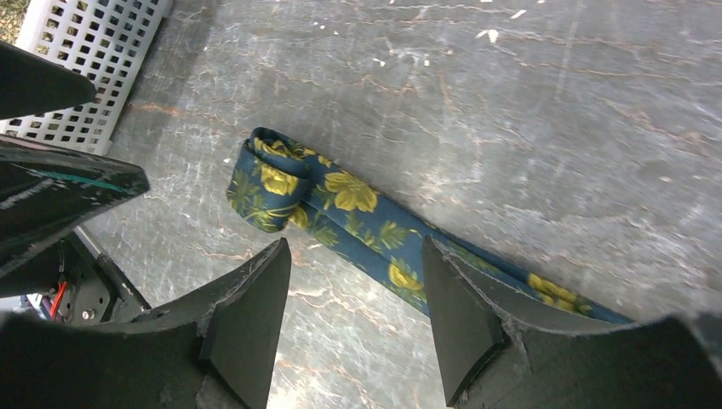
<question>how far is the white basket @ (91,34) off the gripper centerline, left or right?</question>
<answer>Left 21.5 cm.</answer>
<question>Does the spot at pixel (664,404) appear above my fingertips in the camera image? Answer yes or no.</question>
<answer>No.</answer>
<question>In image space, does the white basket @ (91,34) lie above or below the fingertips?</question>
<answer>Above.</answer>
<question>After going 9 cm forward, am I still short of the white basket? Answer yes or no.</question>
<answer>Yes.</answer>
